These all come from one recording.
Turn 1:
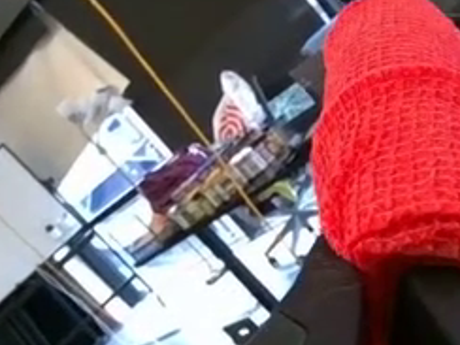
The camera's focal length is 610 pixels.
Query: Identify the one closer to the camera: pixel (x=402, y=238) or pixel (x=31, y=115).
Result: Going with pixel (x=402, y=238).
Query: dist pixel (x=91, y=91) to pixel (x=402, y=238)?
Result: Roughly 4.14 m.
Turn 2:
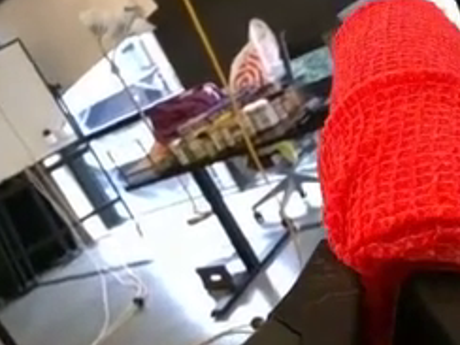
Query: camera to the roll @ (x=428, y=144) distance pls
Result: Depth: 0.10 m.
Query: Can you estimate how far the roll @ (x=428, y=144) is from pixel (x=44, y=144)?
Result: About 4.72 m, straight-line.
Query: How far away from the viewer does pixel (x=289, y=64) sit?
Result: Looks like 3.51 m.
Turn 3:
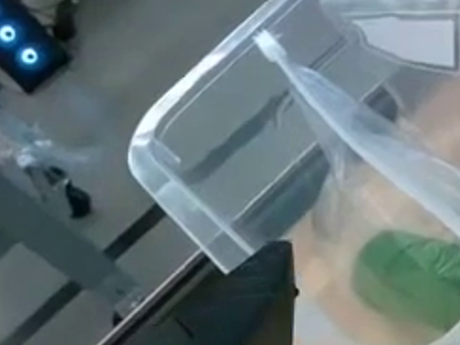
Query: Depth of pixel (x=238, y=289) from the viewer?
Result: Looks like 0.08 m.
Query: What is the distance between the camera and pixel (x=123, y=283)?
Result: 1.32 m.
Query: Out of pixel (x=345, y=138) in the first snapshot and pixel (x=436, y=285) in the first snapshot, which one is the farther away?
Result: Pixel (x=345, y=138) in the first snapshot is the more distant one.
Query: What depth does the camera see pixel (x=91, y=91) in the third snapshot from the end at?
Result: Maybe 4.09 m.
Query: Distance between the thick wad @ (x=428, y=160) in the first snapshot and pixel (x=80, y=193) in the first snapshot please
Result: They're about 4.59 m apart.
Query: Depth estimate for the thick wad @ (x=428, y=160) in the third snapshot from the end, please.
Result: Roughly 0.09 m from the viewpoint.
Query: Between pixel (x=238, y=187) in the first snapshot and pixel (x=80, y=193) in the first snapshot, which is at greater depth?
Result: I think pixel (x=80, y=193) in the first snapshot.
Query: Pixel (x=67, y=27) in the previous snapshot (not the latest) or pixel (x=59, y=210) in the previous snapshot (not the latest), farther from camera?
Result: My answer is pixel (x=59, y=210) in the previous snapshot (not the latest).
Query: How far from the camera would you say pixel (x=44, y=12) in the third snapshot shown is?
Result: Roughly 2.88 m from the viewpoint.
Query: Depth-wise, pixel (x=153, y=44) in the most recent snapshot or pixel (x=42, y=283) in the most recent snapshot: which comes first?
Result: The closer one is pixel (x=42, y=283) in the most recent snapshot.
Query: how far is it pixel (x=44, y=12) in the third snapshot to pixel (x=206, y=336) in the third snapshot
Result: I get 3.02 m.
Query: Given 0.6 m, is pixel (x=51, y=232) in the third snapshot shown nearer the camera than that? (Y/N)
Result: N
